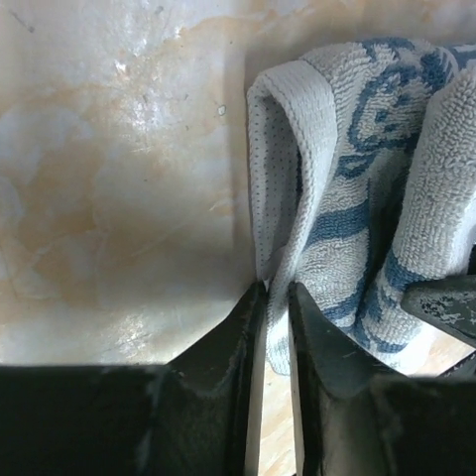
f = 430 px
In the gripper's forward direction, the gap from the tips to the towel at [427, 146] measures 0.008 m.
From the hand's current position, the towel at [427, 146] is to the right.
